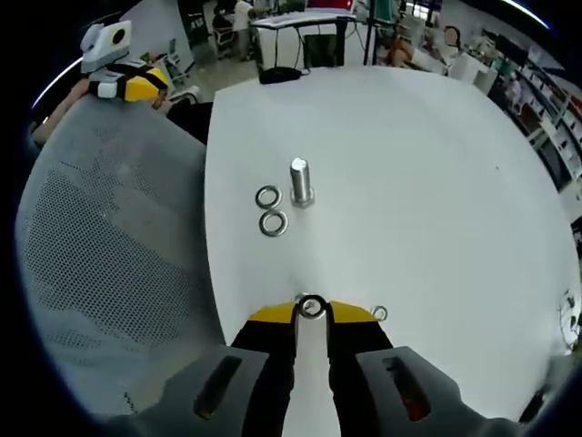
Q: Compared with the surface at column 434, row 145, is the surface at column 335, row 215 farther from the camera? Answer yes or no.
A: No.
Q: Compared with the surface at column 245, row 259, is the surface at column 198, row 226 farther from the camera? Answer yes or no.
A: Yes.
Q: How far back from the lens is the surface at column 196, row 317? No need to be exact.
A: 19 cm, roughly.
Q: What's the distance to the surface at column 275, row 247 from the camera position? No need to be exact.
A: About 23 cm from the camera.
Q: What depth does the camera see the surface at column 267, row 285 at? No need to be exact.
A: 21 cm from the camera.
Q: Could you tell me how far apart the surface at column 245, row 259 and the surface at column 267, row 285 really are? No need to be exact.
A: ~4 cm
